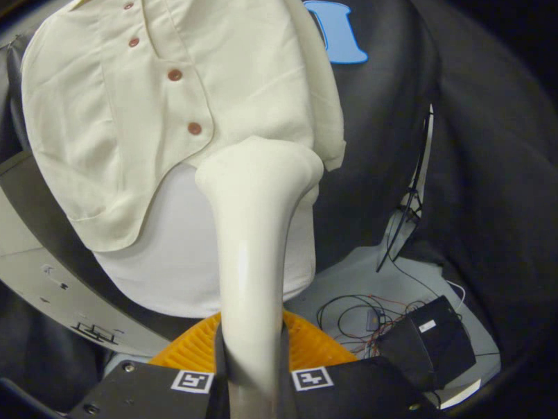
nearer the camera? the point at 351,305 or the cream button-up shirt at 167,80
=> The cream button-up shirt at 167,80, by the look of it.
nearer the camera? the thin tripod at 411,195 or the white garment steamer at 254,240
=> The white garment steamer, by the look of it.
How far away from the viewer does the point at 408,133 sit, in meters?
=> 0.696 m.
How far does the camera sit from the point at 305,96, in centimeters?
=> Around 23.3 cm.
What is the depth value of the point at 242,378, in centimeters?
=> Estimated at 8.5 cm.
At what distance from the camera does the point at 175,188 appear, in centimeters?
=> It's about 25.2 cm away.
